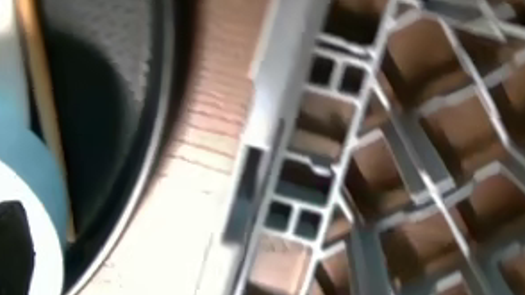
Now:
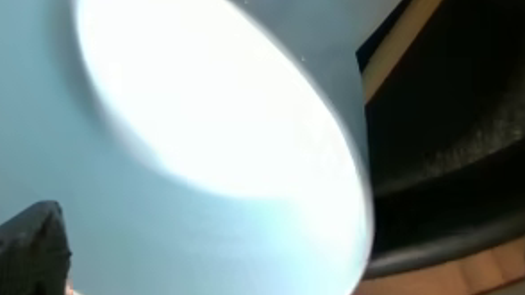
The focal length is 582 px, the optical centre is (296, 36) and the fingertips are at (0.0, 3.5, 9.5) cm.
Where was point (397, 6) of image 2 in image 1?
[25, 79]
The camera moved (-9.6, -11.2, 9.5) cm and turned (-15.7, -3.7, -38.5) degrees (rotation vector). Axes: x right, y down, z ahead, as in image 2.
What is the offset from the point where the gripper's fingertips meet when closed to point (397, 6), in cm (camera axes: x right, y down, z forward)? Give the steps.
Same point in image 1: (25, 79)
Lens distortion: small
Without the rotation = (25, 79) rotated by (15.7, 3.7, 38.5) degrees = (139, -243)
Disparity in x = 139 - 397 = -258 px
Pixels from centre = 139 - 296 = -157 px
Depth = (focal length * move right - pixels from centre * move ahead) / disparity = (582 * (-9.6) - (-157) * 9.5) / (-258) = (-5587.2 - (-1491.5)) / (-258) = -4095.7 / (-258) = 15.9 cm
Right of the camera = (x - centre x) * depth / focal length = (397 - 296) * 15.9 / 582 = 2.8 cm
Down from the camera = (y - centre y) * depth / focal length = (6 - 36) * 15.9 / 582 = -0.8 cm
From the fingertips = (right, down, depth) - fingertips = (2.8, -0.8, 15.9) - (0.0, 3.5, 9.5) = (2.8, -4.3, 6.4) cm
If I closed now, would that point be between the fingertips? no
